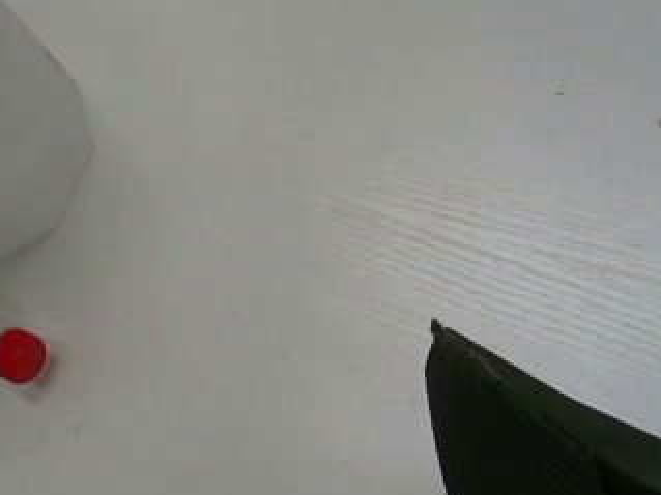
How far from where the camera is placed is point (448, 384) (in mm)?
140

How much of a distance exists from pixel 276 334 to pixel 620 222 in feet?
0.637

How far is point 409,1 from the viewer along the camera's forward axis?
51.2 centimetres

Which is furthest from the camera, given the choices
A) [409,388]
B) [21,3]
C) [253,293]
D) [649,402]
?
[21,3]

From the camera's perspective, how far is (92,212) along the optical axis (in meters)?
0.526

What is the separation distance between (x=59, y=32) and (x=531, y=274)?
370mm

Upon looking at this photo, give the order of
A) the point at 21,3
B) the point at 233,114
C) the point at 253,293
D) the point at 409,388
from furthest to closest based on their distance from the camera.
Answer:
the point at 21,3 > the point at 233,114 > the point at 253,293 > the point at 409,388

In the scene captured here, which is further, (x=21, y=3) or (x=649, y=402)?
(x=21, y=3)

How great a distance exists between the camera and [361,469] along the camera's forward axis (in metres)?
0.442

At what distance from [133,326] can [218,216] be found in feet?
0.285

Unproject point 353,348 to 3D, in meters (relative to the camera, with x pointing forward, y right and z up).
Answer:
(0.461, 0.011, -0.057)

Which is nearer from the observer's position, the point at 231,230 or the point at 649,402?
the point at 649,402

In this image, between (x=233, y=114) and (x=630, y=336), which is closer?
(x=630, y=336)

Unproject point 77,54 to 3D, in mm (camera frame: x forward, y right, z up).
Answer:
(564, -181, 138)

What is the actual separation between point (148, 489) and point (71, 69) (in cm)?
29.8

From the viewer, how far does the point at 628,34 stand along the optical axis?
47.3 centimetres

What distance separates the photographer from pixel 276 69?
1.710 feet

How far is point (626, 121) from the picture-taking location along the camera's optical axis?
0.460 metres

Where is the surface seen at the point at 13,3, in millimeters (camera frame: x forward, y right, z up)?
(593, -241, 187)

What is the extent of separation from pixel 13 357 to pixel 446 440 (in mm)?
385

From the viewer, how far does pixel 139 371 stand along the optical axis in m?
0.488

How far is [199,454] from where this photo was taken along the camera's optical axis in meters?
0.465
